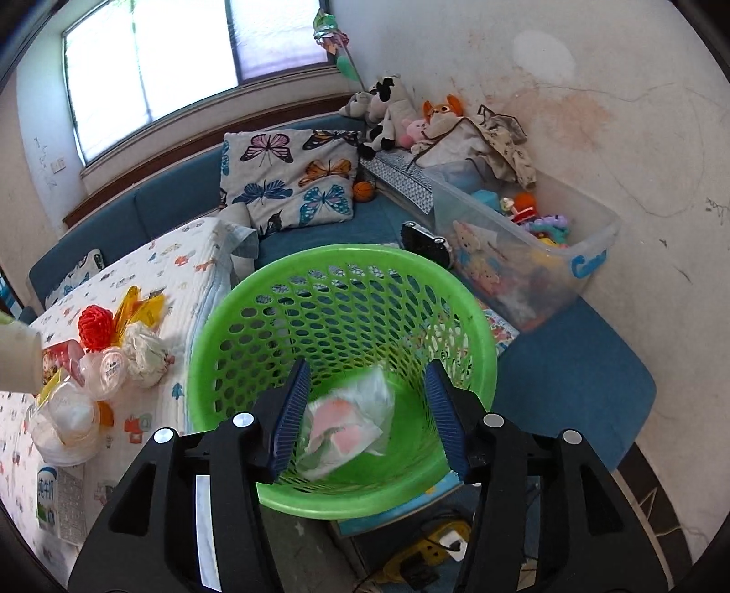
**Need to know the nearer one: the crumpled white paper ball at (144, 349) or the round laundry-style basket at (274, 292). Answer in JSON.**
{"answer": "crumpled white paper ball"}

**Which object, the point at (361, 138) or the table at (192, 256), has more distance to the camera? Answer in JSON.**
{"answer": "point at (361, 138)"}

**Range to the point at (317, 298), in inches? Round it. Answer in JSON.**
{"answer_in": 13}

